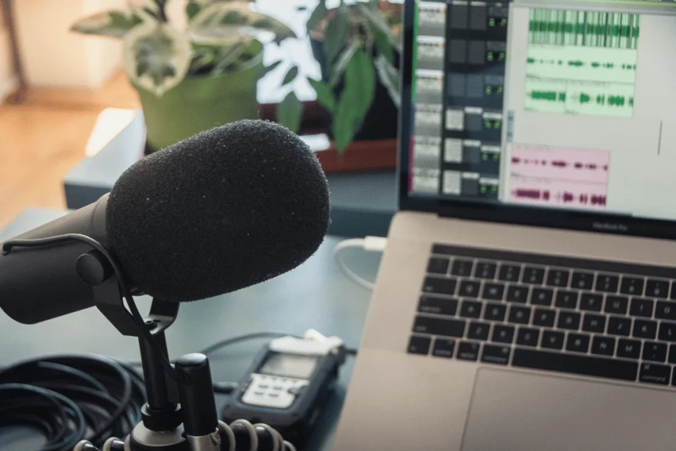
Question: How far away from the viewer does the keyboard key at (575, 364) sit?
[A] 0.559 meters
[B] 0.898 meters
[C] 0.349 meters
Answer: [B] 0.898 meters

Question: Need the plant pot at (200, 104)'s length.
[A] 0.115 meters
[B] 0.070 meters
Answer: [A] 0.115 meters

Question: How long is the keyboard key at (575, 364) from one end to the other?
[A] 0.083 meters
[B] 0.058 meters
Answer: [A] 0.083 meters

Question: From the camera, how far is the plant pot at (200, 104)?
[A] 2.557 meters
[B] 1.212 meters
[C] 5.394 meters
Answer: [B] 1.212 meters

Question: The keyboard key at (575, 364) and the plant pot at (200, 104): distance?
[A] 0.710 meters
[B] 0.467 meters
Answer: [B] 0.467 meters

